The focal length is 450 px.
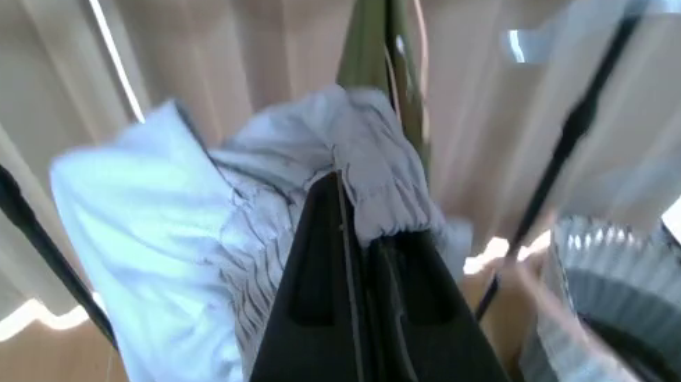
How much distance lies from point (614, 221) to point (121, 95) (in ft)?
3.611

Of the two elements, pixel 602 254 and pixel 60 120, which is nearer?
pixel 60 120

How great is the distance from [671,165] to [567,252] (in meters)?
0.329

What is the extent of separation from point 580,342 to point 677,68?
486 millimetres

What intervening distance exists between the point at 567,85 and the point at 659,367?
0.706 meters

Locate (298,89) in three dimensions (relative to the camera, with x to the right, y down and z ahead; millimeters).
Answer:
(-69, -163, 725)

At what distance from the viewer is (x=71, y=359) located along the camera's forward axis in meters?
1.098

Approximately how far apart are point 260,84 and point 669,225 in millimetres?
1102

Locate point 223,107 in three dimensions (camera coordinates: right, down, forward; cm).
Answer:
(-18.5, -13.1, 70.3)

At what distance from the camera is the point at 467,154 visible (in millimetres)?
857

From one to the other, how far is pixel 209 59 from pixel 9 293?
812mm

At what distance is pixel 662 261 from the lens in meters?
0.877

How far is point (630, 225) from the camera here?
1.129 meters

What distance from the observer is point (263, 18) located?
61.7 cm

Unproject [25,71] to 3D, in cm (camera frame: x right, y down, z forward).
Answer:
(-43.9, -16.7, 60.8)

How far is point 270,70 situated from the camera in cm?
67.8

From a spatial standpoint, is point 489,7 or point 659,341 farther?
point 659,341

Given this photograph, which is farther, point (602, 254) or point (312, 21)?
point (602, 254)

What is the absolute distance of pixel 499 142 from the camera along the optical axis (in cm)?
84.5

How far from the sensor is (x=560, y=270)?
80.4cm

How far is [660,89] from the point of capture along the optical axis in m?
0.814
